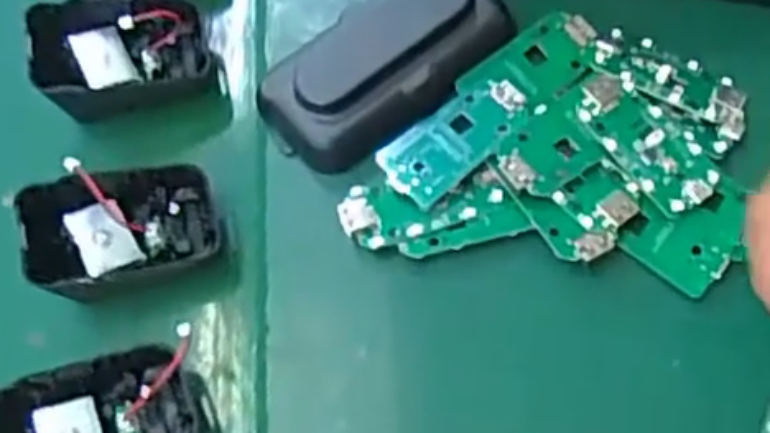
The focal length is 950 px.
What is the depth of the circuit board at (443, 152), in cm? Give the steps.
Opposite edges: (391, 188), (526, 94)
Real size ≈ 6.6 cm
Apparent size = √((526 − 391)² + (188 − 94)²) = 165 px
Depth = focal length × real size / apparent size = 950 × 6.6 / 165 = 38.0 cm
